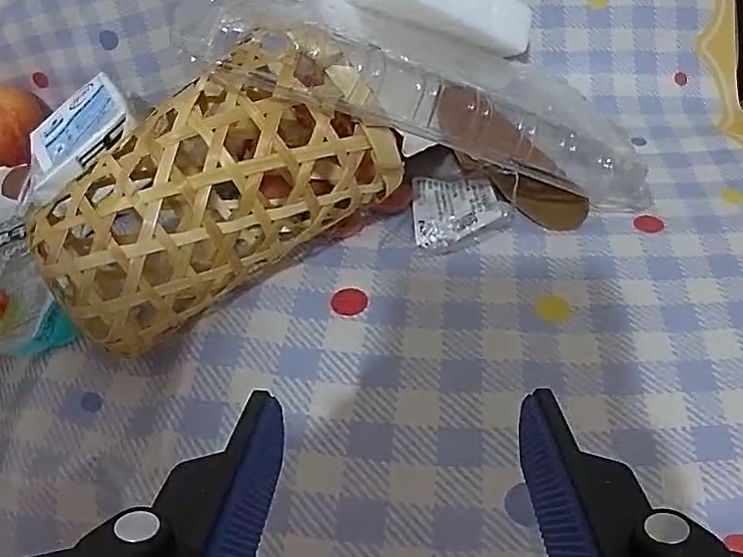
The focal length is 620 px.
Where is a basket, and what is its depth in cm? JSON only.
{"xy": [231, 174], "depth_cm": 20.7}
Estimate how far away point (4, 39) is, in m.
0.368
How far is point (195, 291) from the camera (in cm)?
21.9
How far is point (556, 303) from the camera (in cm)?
24.9
